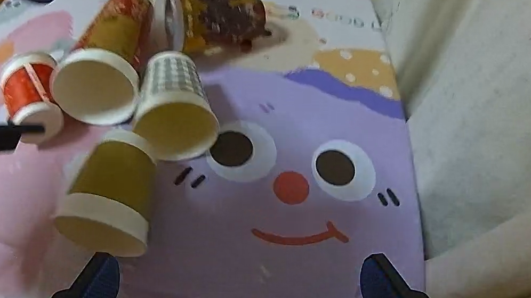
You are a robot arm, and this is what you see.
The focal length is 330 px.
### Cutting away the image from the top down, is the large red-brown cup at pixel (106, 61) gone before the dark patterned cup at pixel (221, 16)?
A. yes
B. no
B

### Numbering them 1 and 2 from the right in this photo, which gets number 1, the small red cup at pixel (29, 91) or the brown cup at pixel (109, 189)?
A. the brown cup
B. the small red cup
A

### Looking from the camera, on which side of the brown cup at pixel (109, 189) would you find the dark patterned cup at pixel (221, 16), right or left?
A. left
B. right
B

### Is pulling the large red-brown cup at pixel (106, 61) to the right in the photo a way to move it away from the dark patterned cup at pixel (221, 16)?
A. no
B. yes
A

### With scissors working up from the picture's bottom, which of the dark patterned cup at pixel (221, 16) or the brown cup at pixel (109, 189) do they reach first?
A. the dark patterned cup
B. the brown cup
B

